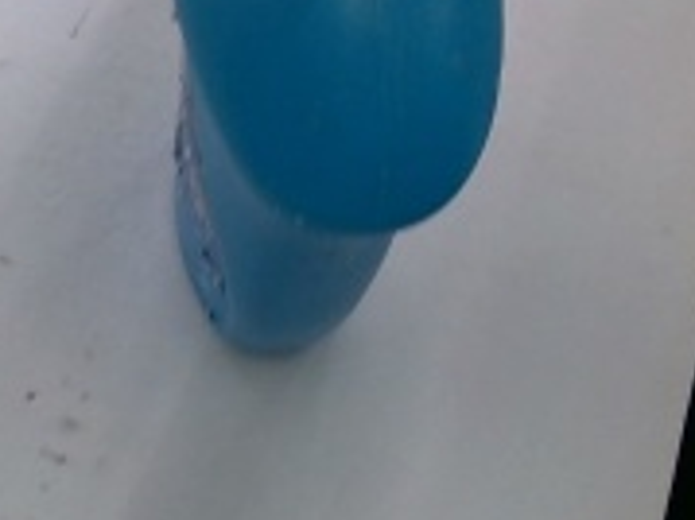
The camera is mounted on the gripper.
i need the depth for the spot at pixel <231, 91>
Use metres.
I'd say 0.119 m.
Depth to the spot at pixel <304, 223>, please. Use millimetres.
The depth is 127 mm.
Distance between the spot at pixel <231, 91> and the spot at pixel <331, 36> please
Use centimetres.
approx 1.7 cm
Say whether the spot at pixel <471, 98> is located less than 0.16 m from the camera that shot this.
yes
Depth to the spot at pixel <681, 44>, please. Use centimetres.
About 32.8 cm from the camera.
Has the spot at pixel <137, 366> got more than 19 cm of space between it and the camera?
yes
